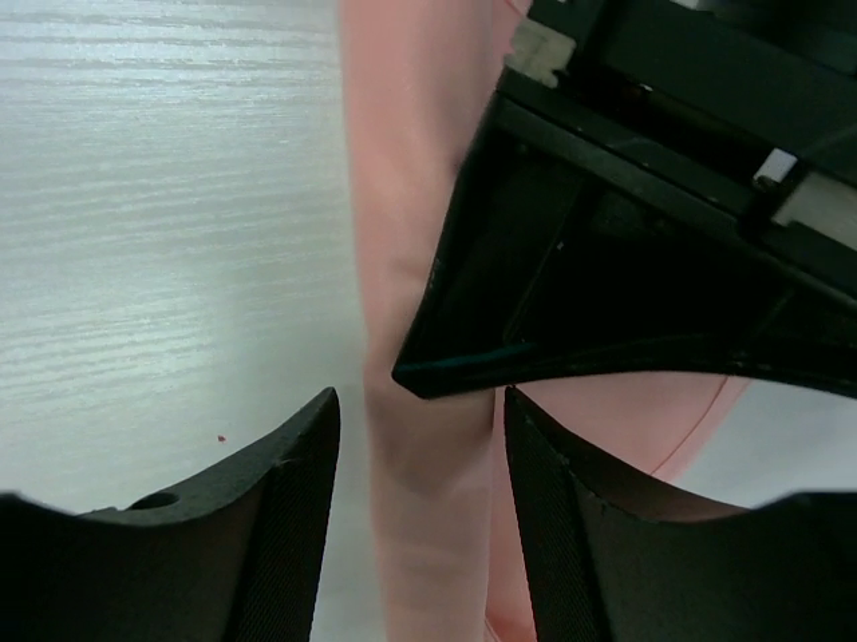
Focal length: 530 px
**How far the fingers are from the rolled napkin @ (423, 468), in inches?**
1.4 inches.

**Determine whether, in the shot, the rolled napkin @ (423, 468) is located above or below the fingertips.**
Below.

